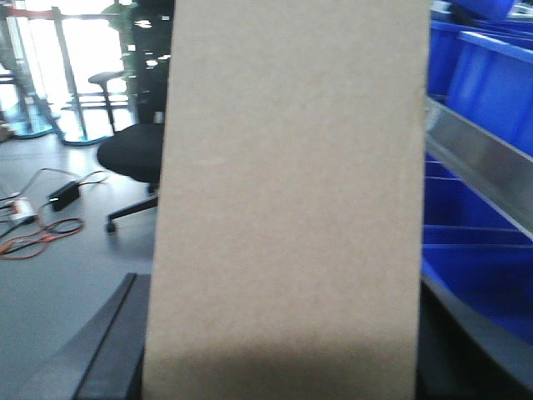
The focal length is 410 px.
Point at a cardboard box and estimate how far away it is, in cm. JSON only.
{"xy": [292, 192], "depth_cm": 7.3}
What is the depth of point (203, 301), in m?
0.074
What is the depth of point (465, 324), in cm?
7.8
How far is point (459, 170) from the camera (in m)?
0.776
